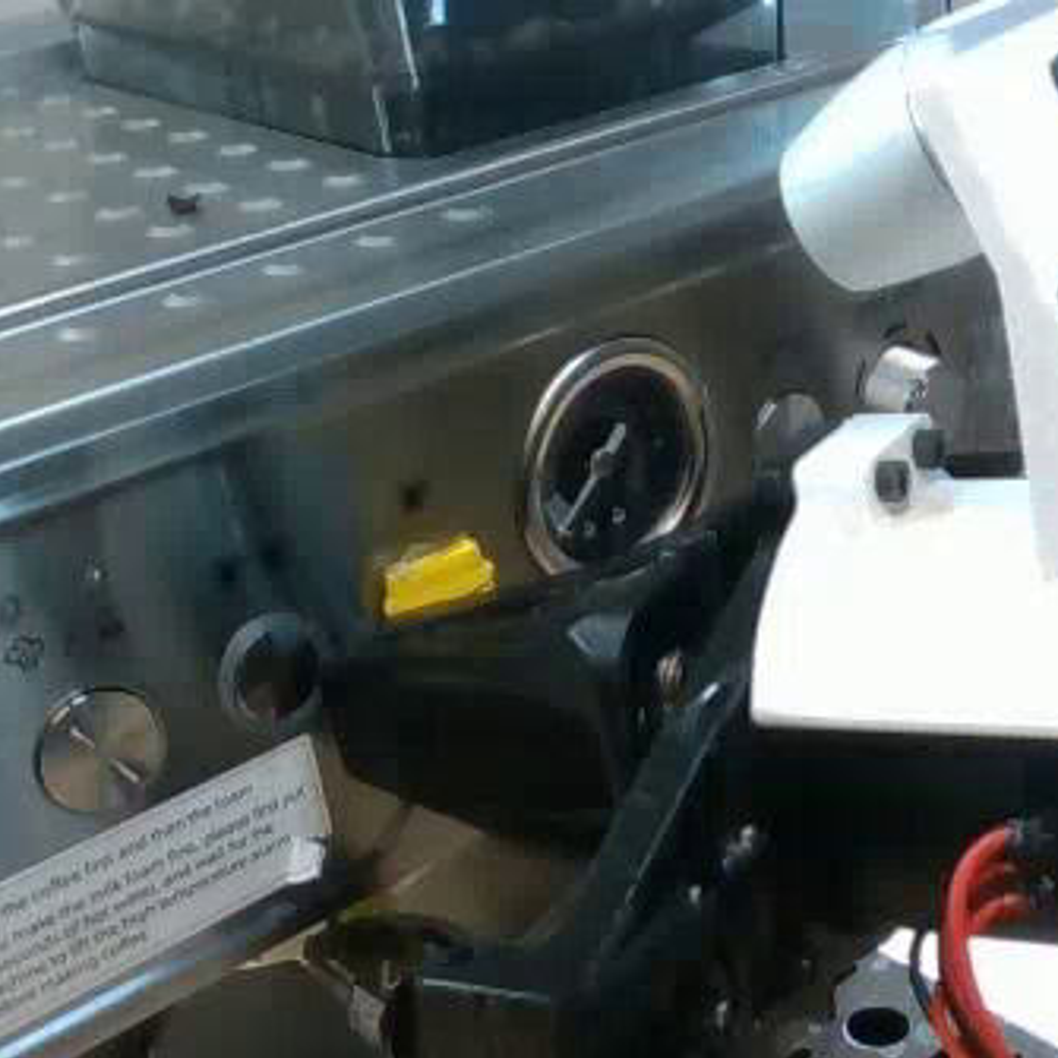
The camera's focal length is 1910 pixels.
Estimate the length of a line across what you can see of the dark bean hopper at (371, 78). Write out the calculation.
Actual size ~ 14.3 cm
Opposite edges: (90, 78), (718, 78)
Size in the image = 718 - 90 = 628 px
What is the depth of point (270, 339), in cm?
28.7
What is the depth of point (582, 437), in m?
0.337
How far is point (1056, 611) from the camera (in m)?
0.234
